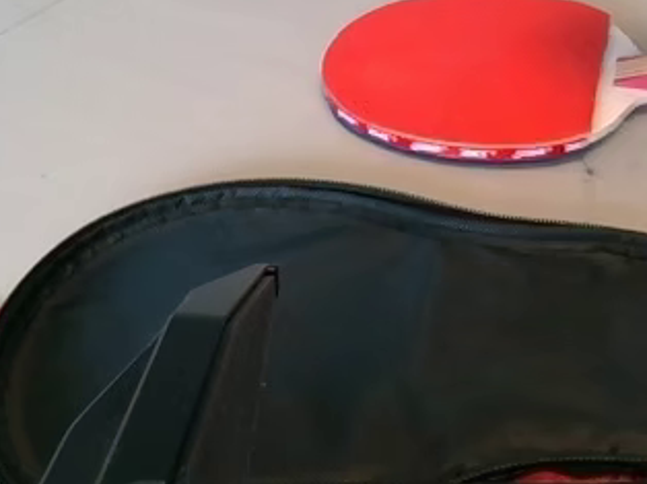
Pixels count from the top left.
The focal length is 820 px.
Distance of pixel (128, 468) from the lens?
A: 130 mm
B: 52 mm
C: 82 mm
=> C
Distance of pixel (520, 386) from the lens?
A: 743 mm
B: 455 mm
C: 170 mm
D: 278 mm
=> D
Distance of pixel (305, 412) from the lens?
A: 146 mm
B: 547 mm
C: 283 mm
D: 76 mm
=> C
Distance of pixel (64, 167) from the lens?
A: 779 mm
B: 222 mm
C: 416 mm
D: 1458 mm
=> C
